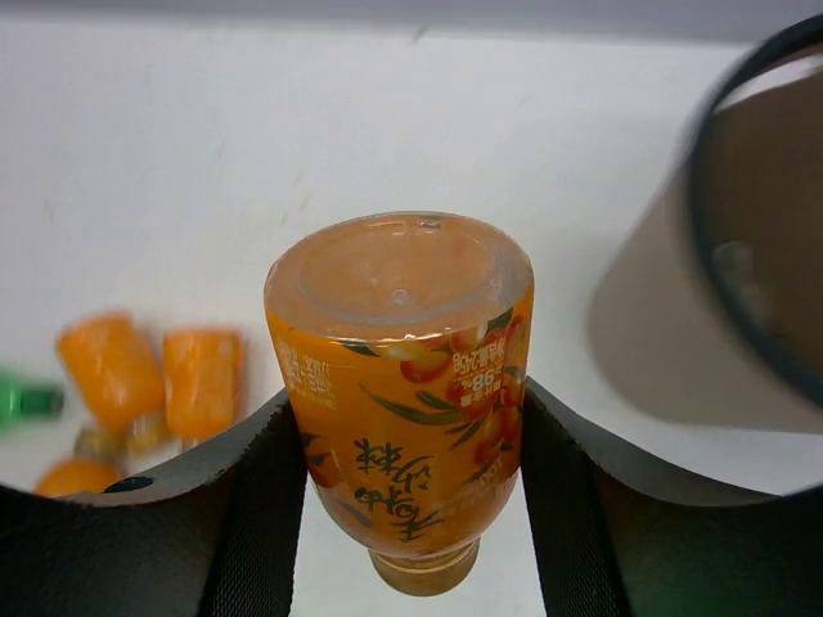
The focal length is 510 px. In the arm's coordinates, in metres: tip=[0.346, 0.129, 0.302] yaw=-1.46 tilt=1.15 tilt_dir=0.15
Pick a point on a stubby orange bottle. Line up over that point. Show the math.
Stubby orange bottle: at (405, 387)
Where the gripper would land: (417, 377)
Error right in the image: about 0.003 m
Error up in the image: about -0.010 m
Image right, in the arm's axes = (cos(yaw), sin(yaw)) = (cos(-1.46), sin(-1.46)) = (0.111, -0.994)
Image up, in the arm's axes = (-sin(yaw), cos(yaw)) = (0.994, 0.111)
Move = error right * image right + error up * image up = 0.003 * (0.111, -0.994) + (-0.010) * (0.994, 0.111) = (-0.010, -0.004) m
Target = tip + move = (0.346, 0.129) + (-0.010, -0.004) = (0.336, 0.125) m
Distance to move = sqrt((-0.010)^2 + (-0.004)^2) = 0.011 m
Lined up before moving (within 0.02 m)? 0.011 < 0.02, so yes
